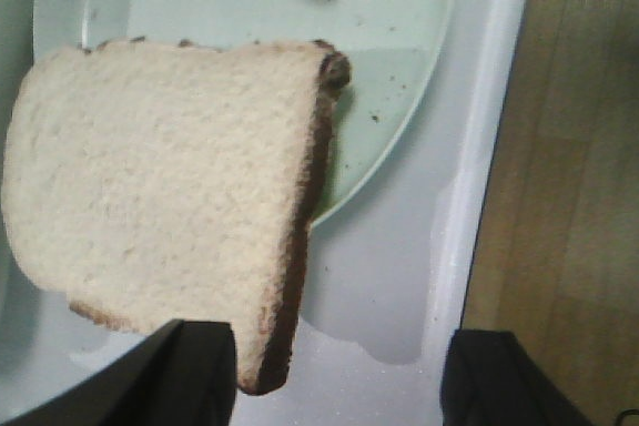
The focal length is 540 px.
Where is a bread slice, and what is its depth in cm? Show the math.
Position in the image: (164, 171)
Edges: (131, 329), (191, 46)
Span in the image = √((191 - 131)² + (329 - 46)²) = 289 px
Real span ≈ 10.2 cm
Depth = focal length · real span / span in the image = 540 · 10.2 / 289 = 19.1 cm
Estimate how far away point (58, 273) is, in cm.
21.2
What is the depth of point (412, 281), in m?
0.193
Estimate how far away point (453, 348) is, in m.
0.108
